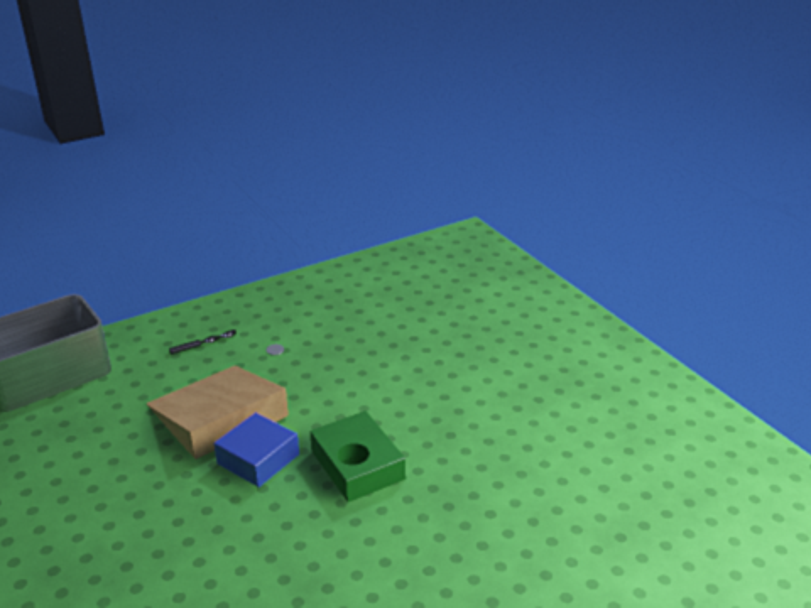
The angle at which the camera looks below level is 33°.
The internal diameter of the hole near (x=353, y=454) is 3 cm.
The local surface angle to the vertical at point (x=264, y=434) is 90°.
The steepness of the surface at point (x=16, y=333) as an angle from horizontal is 90°.
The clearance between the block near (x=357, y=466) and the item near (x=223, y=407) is 6 cm.
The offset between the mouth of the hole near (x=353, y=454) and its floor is 2 cm.
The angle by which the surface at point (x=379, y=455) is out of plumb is 89°.
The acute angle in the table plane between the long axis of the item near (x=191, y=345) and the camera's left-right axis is 29°.
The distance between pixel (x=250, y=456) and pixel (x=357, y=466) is 10 cm.
